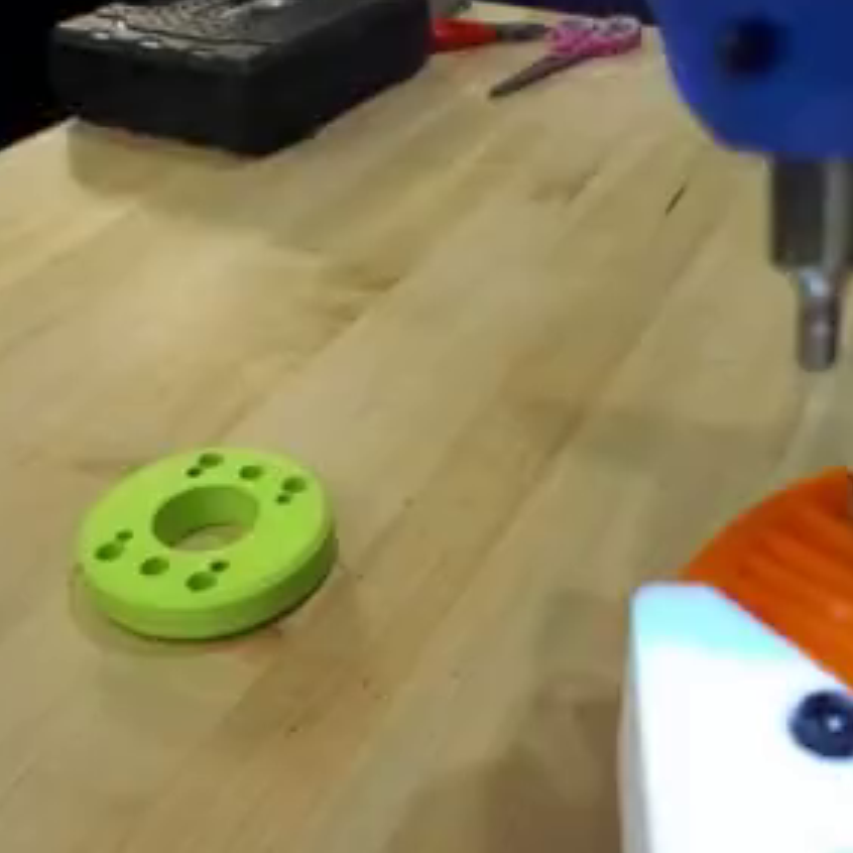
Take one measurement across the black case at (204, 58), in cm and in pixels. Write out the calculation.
Actual span ≈ 26.1 cm
Edge pixels: (52, 58), (424, 58)
Span in pixels = 424 − 52 = 372 px
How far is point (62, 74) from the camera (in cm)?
73.8
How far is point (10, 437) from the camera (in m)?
0.469
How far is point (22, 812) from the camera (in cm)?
32.5
